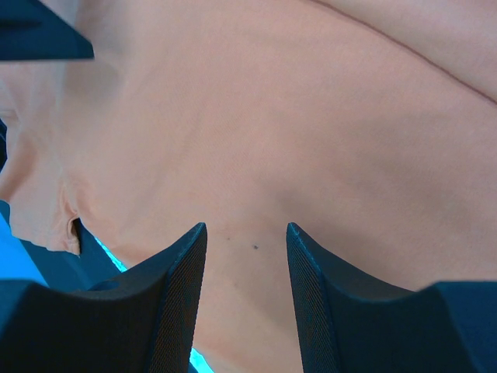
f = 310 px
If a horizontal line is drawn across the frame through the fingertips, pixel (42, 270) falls below it.
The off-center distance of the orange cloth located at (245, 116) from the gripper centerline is 0.001 m left.
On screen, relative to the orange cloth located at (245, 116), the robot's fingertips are lower.
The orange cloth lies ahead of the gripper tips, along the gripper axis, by 0.091 m.
